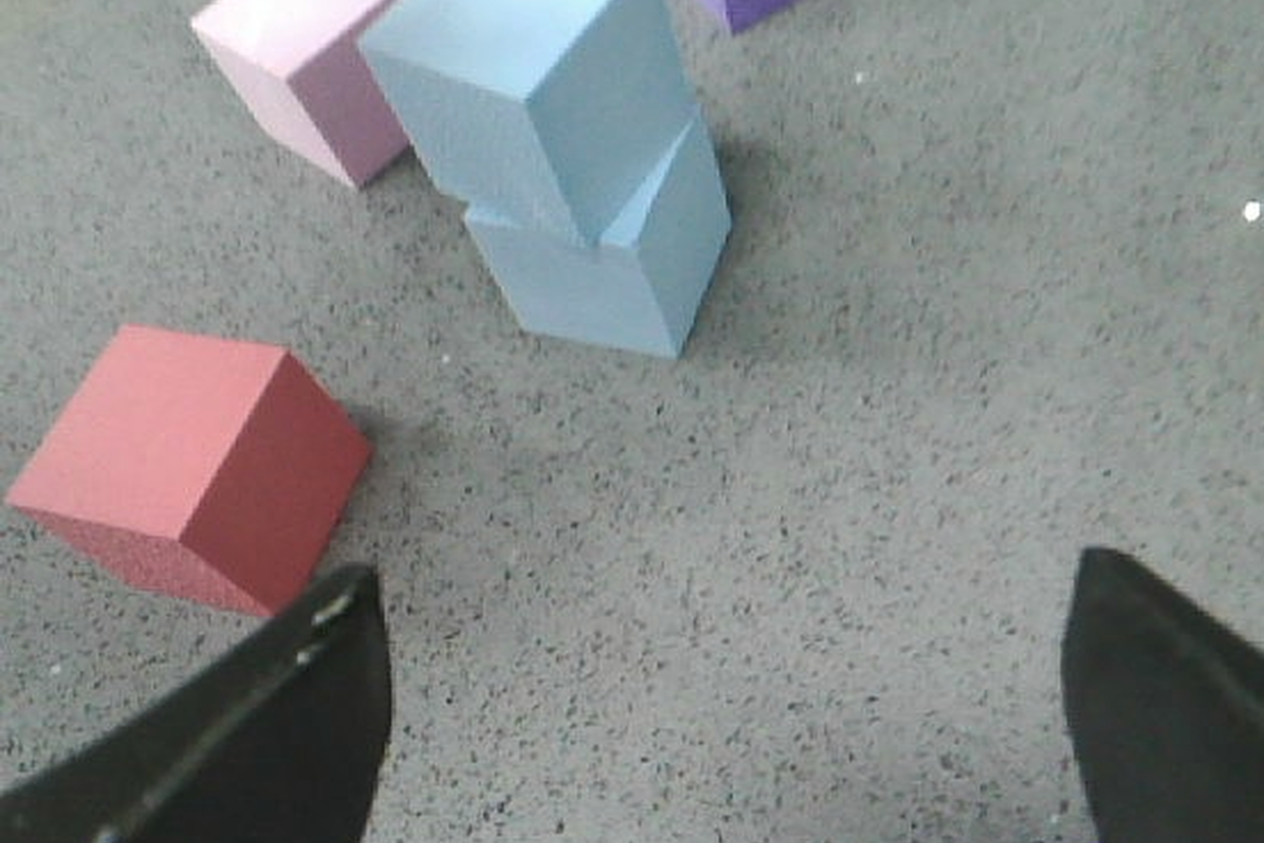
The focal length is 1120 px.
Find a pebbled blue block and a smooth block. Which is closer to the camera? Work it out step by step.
Pebbled blue block: at (623, 292), depth ≈ 35.3 cm
Smooth block: at (200, 463), depth ≈ 31.2 cm
Comparison: 31.2 < 35.3
Answer: smooth block
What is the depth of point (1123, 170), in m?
0.392
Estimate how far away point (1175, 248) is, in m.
0.370
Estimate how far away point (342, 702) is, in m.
0.101
